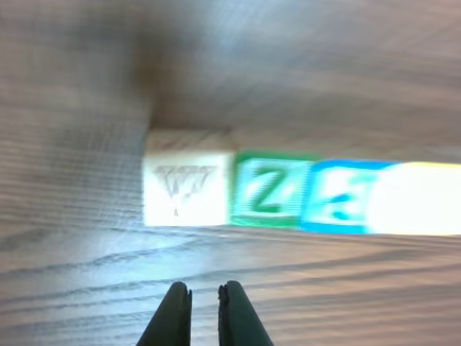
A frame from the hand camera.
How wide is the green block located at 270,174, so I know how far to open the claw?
1.0 in
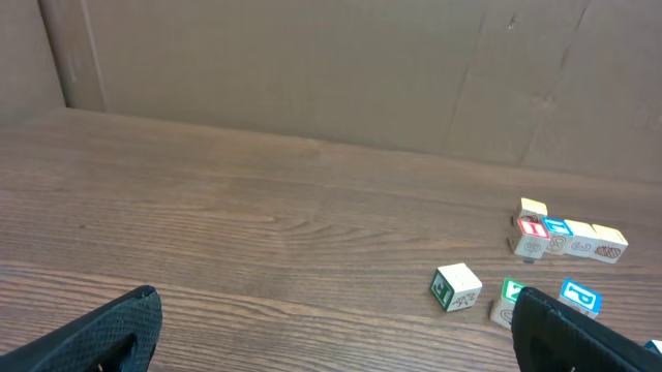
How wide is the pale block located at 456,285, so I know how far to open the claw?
1.6 in
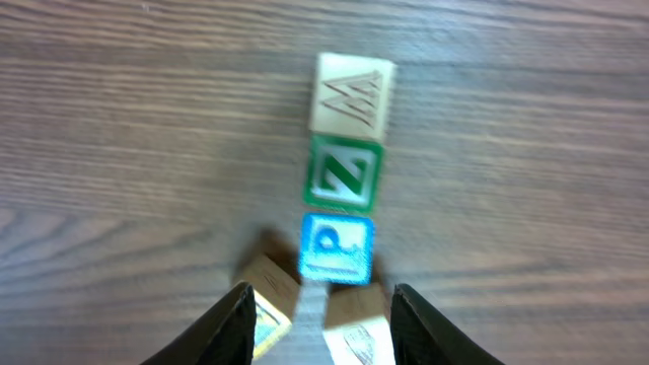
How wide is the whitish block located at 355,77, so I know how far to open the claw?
1.1 in
